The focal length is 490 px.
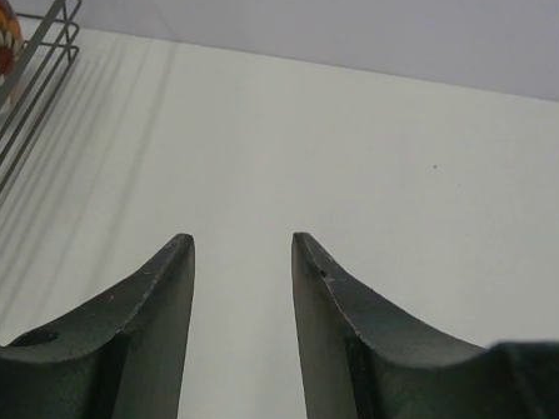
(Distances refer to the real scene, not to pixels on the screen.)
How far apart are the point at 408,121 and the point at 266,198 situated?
0.175 meters

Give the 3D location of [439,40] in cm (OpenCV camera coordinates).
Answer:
(16.1, -17.0, 49.0)

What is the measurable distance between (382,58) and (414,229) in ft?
0.657

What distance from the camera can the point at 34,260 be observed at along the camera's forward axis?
1.203 ft

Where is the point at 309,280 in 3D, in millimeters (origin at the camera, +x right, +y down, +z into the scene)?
(7, 16, 111)

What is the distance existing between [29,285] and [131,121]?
0.177 m

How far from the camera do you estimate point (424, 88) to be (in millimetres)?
526

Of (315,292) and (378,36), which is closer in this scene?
(315,292)

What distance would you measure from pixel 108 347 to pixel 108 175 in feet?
1.228

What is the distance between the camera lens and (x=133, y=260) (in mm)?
376

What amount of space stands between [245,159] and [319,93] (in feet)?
0.393

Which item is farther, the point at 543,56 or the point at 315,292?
the point at 543,56

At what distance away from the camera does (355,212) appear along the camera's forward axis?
0.426m

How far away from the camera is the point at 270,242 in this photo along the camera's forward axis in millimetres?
400

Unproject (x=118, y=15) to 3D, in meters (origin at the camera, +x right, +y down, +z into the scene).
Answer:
(-0.174, -0.208, 0.506)

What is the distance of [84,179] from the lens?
41.2 cm

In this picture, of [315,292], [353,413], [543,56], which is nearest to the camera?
[353,413]

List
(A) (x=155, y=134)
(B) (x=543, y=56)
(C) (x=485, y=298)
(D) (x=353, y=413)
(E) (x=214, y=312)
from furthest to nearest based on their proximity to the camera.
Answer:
1. (B) (x=543, y=56)
2. (A) (x=155, y=134)
3. (C) (x=485, y=298)
4. (E) (x=214, y=312)
5. (D) (x=353, y=413)

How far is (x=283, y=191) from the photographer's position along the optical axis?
429 millimetres

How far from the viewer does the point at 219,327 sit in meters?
0.356

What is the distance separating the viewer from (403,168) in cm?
45.9

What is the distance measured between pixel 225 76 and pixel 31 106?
191 mm

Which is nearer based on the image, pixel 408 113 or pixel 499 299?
pixel 499 299
